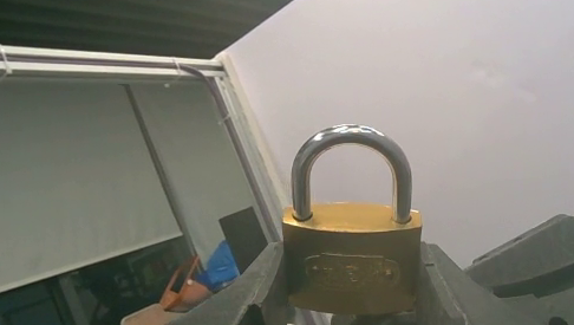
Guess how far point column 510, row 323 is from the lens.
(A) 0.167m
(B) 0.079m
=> B
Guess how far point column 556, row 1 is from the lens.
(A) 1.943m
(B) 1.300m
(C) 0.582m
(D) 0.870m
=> C
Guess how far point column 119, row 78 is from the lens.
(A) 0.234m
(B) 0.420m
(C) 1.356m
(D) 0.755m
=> D
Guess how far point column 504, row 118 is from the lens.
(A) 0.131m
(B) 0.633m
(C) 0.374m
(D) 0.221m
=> B
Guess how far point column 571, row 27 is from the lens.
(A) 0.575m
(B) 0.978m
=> A
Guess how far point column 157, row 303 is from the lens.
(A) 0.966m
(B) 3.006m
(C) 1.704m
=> B
